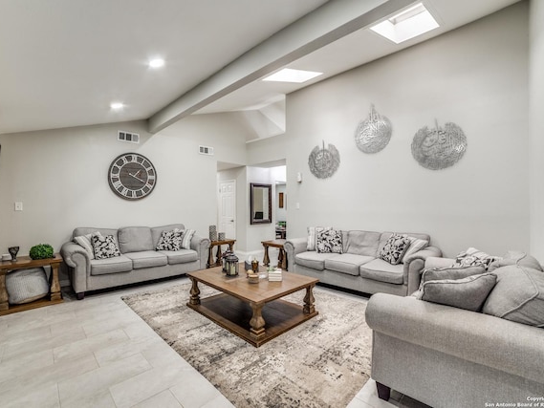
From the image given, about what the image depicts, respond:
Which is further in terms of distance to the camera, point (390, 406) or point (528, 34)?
point (528, 34)

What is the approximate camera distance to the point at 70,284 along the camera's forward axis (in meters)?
3.90

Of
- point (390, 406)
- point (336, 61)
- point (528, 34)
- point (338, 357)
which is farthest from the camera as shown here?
point (336, 61)

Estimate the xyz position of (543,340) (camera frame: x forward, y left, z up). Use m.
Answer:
(1.26, -1.21, -0.61)

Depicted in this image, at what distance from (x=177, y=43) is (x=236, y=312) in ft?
8.76

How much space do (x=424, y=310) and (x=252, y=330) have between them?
145cm

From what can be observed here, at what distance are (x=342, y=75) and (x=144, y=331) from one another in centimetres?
476

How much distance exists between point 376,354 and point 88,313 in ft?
9.91

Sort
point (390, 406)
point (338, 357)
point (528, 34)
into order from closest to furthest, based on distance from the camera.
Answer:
point (390, 406)
point (338, 357)
point (528, 34)

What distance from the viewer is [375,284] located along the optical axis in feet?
11.3

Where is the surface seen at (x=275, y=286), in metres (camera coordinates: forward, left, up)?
(2.79, -0.03, -0.85)

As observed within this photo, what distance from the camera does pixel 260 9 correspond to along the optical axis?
196 centimetres

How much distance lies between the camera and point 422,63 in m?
3.89

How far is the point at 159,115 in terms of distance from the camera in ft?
14.6

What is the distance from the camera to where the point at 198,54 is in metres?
2.51

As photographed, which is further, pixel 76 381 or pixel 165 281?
pixel 165 281

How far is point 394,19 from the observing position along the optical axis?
148 inches

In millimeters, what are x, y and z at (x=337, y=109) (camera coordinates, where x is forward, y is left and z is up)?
(4799, -1130, 1659)

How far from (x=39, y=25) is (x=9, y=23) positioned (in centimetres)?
14

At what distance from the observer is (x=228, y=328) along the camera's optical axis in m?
2.62

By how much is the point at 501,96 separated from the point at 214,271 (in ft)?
13.2

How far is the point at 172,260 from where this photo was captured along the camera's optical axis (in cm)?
415

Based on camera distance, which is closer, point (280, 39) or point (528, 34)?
point (280, 39)
